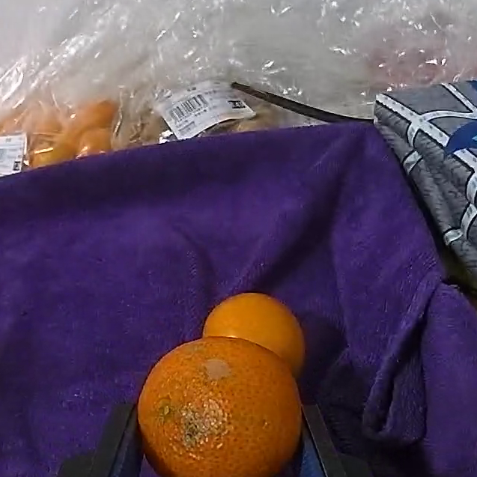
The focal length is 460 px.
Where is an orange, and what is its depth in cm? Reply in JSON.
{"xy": [218, 406], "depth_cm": 9.8}
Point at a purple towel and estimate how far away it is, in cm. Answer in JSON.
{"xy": [10, 308], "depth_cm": 21.7}
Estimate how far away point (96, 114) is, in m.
0.310
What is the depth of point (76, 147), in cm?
29.7
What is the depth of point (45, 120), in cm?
31.0
